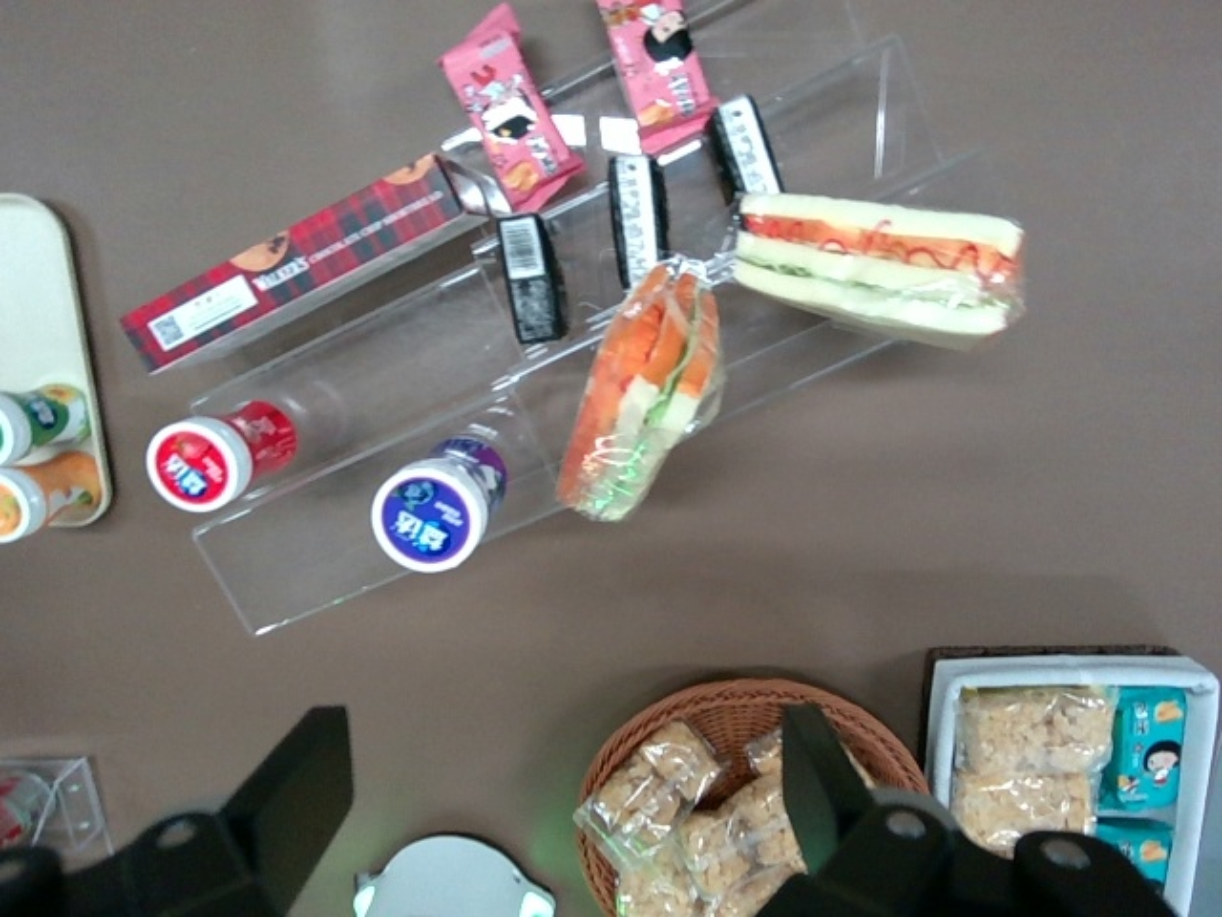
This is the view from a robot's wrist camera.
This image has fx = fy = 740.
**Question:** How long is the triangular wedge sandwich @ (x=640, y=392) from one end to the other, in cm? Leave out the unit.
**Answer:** 14.8

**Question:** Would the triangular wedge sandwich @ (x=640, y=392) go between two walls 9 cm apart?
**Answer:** Yes.

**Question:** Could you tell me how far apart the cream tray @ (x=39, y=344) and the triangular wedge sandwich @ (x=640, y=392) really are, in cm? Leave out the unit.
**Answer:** 55.1

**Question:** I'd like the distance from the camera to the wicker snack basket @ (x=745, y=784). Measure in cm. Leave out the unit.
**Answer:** 61.9

